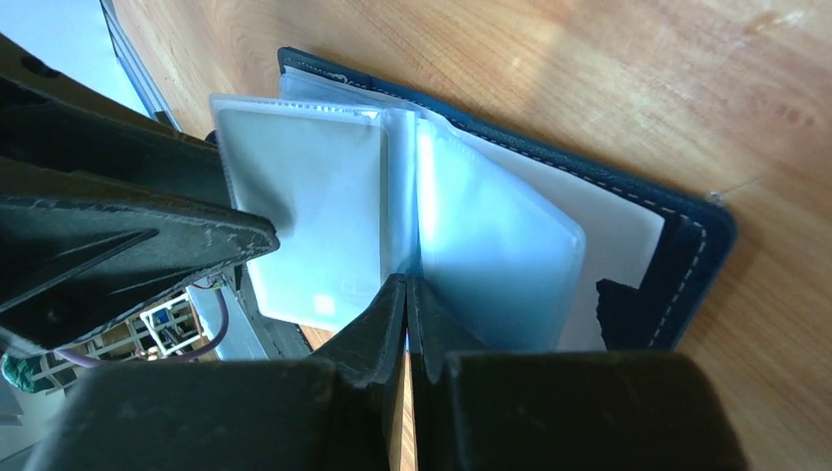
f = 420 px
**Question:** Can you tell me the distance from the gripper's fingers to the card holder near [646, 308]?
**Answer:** 8.5 cm.

